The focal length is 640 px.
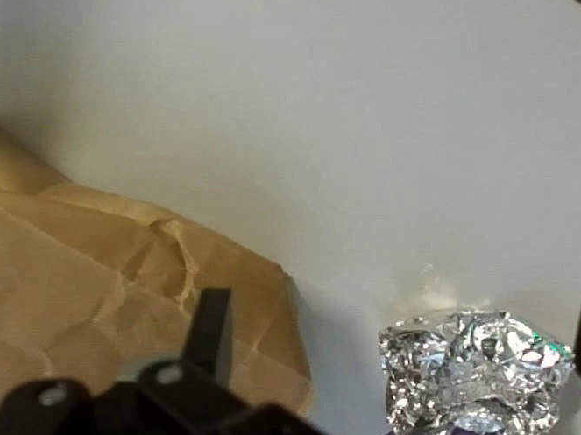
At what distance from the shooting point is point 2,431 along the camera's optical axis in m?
0.10

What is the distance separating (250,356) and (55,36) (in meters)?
0.19

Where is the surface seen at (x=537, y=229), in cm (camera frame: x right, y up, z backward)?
(12.7, -0.7, -33.2)

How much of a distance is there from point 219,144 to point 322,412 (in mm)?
192

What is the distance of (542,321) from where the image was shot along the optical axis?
35.6 centimetres

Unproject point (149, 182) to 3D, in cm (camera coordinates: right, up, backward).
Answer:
(-8.0, 2.0, -36.2)

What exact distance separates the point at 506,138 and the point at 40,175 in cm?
24.5

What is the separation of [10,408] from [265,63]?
24.5 centimetres

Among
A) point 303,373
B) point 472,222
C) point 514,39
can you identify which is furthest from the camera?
point 472,222

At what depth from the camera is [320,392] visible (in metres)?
0.41

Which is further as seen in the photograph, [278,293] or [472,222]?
[472,222]

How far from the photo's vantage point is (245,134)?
1.110 ft

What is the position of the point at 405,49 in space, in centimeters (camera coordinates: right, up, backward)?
(5.3, 7.8, -30.4)

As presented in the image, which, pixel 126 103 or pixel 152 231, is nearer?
pixel 152 231

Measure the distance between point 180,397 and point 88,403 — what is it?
15 millimetres

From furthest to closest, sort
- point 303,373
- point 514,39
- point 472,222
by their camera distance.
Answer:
1. point 472,222
2. point 303,373
3. point 514,39

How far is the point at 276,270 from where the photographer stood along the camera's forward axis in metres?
0.32

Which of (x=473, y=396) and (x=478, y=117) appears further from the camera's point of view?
(x=473, y=396)

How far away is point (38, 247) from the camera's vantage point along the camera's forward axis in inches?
11.91

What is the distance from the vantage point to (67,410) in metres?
0.10

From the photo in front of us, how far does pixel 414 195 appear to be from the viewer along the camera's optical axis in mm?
336

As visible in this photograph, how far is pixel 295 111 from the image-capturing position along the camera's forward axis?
32.8cm

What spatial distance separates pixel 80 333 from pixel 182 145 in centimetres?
11.2
